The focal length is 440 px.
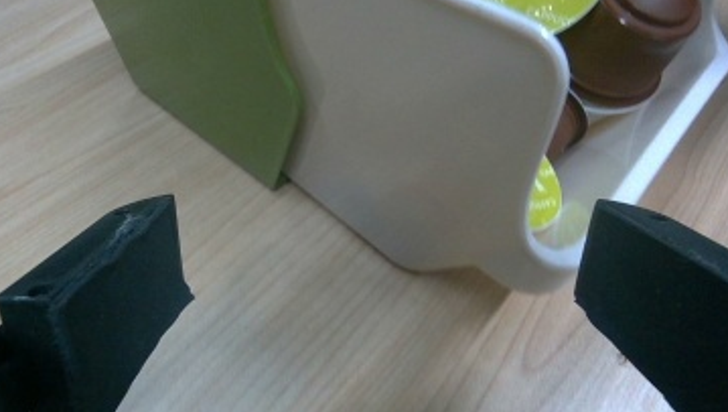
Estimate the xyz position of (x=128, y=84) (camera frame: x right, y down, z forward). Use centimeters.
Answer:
(-13.7, -7.1, 24.8)

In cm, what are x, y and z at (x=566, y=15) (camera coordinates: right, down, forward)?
(6.2, -5.9, 13.8)

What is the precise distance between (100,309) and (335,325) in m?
0.103

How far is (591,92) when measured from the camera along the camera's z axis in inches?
6.19

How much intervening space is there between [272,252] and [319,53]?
0.294 feet

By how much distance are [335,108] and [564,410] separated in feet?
0.391

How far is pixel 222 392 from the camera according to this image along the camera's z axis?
14.6cm

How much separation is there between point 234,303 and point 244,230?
3.3 cm

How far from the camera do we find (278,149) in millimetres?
163

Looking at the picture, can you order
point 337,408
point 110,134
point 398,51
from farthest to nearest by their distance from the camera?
1. point 110,134
2. point 337,408
3. point 398,51

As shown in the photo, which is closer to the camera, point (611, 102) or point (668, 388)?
point (668, 388)

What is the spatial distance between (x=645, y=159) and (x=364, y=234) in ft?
0.316

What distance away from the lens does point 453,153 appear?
0.107 m

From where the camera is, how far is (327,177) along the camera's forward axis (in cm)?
16.6

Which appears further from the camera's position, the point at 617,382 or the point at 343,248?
the point at 343,248

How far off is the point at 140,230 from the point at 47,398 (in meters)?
0.029

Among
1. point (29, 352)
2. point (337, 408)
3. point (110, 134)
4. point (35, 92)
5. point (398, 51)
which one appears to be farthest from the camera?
point (35, 92)

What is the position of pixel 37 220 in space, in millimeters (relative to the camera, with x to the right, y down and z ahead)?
(-148, 6, 190)

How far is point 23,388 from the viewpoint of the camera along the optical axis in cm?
5.9

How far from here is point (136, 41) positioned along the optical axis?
19.6 centimetres

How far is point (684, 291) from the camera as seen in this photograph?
2.62 inches

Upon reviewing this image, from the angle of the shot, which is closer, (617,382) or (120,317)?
(120,317)

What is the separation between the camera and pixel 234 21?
0.422 ft
